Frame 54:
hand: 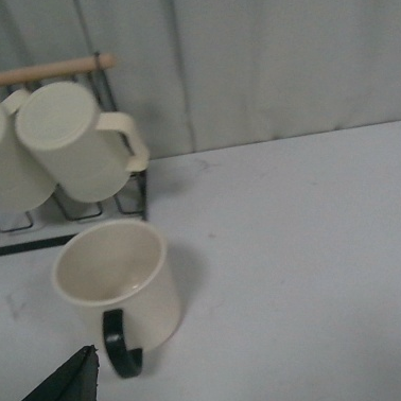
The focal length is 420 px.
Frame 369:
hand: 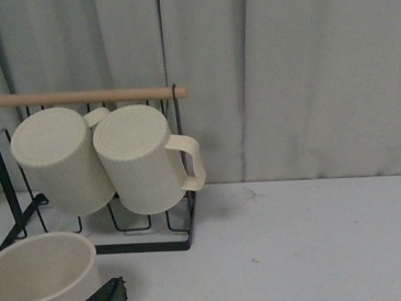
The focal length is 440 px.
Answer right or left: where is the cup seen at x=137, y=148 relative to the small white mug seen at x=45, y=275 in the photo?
right
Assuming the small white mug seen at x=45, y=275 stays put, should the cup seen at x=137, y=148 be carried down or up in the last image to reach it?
down
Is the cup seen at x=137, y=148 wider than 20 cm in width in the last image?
no
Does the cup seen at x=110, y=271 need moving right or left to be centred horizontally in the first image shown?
right
